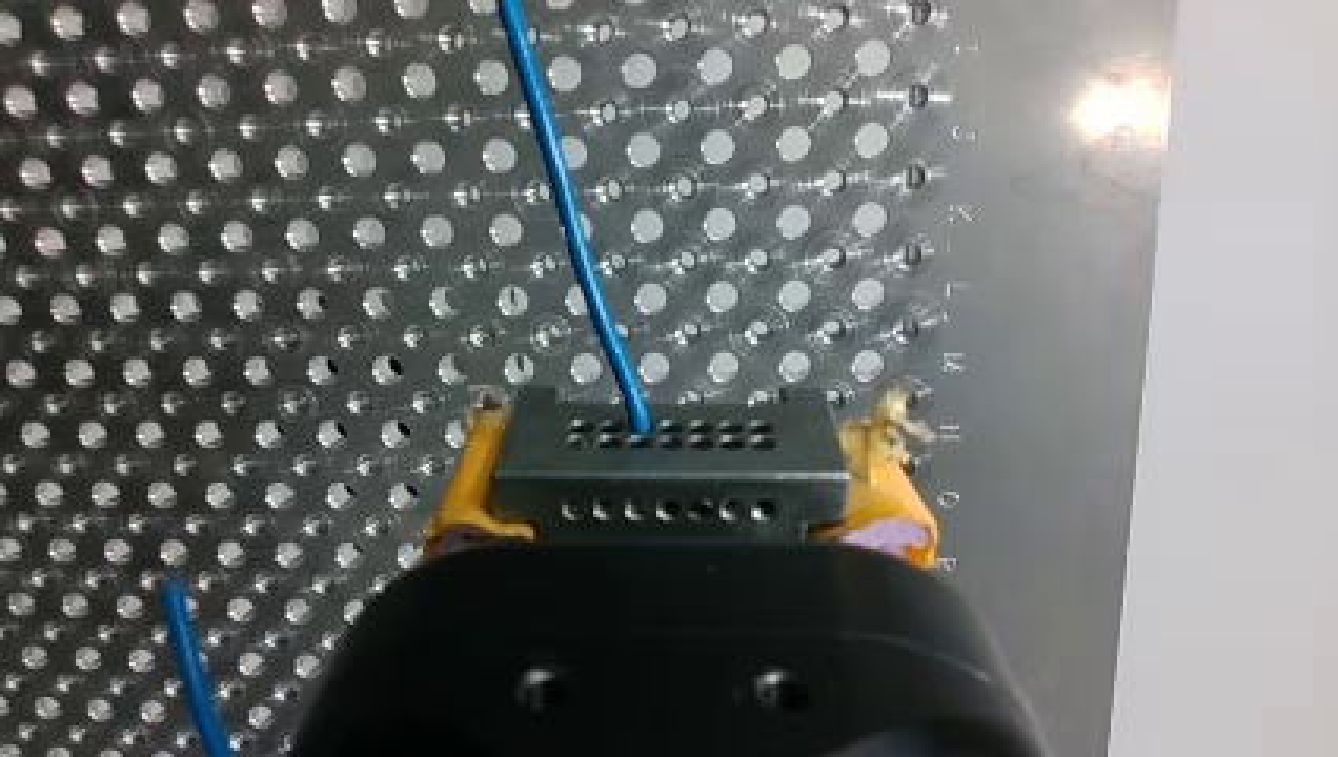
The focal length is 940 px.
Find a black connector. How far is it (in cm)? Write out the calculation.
Pixel: (664, 452)
Edges: (497, 463), (847, 467)
Span in pixels = √((847 − 497)² + (467 − 463)²) = 350 px
True span ≈ 4.4 cm
Depth = focal length × true span ÷ span in pixels = 940 × 4.4 ÷ 350 = 11.8 cm
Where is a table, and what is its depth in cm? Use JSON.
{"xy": [238, 238], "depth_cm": 27.9}
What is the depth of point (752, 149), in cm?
25.2
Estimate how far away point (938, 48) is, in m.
0.240
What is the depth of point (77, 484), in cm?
30.6
